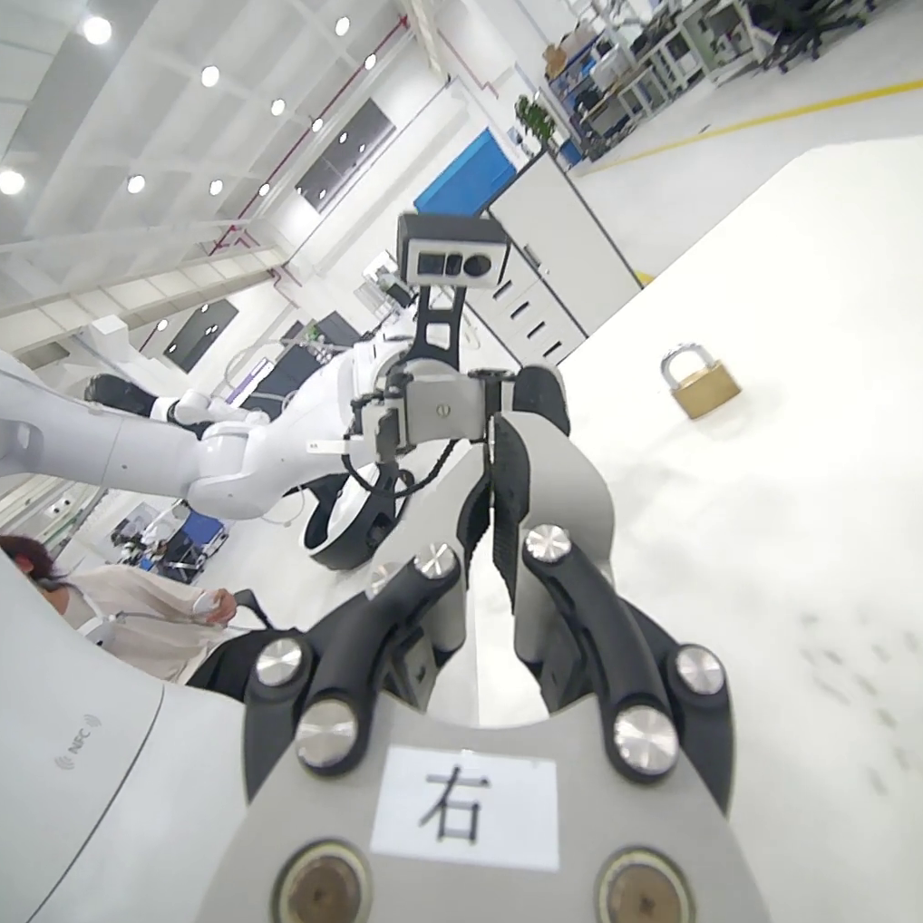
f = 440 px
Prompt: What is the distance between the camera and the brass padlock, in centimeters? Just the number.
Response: 33.7

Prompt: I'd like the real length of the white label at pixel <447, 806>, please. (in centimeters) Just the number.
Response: 2.1

